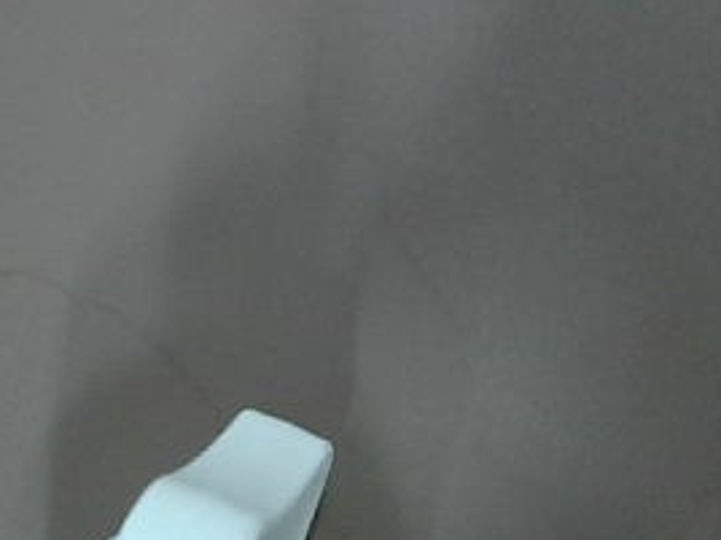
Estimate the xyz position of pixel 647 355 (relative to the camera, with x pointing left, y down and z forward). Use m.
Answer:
(-0.053, 0.016, 0.239)

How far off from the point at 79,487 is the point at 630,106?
5.36 inches

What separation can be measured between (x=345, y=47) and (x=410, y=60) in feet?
0.043

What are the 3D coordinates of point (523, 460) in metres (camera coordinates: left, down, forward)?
(-0.031, 0.037, 0.245)

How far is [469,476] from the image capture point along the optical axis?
9.72 inches

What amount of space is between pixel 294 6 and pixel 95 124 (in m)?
0.049

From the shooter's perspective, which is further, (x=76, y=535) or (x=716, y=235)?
(x=76, y=535)

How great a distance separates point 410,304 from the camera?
24.6 centimetres

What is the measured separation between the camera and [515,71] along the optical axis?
0.238 m

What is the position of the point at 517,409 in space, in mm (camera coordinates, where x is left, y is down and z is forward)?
(-30, 27, 244)

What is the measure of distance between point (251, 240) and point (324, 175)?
2.0cm

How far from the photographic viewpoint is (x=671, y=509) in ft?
0.791

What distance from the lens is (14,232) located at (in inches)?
10.24

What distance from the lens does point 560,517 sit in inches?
9.63

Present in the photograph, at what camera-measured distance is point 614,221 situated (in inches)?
9.36

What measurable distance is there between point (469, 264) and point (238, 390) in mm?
53

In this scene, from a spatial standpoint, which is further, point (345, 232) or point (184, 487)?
point (345, 232)

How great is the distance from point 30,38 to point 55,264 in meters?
0.048

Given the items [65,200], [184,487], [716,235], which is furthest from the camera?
[65,200]

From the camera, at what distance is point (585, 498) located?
0.244 meters

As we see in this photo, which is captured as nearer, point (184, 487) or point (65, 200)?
point (184, 487)

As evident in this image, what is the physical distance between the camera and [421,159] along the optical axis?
24.3 cm

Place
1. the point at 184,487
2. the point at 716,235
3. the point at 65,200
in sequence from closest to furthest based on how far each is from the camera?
the point at 184,487
the point at 716,235
the point at 65,200
